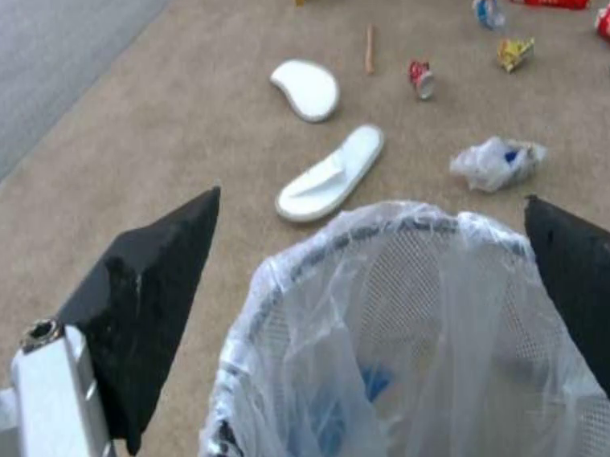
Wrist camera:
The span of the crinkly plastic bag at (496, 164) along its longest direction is 14 cm.
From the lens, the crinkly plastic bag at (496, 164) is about 66 cm away.
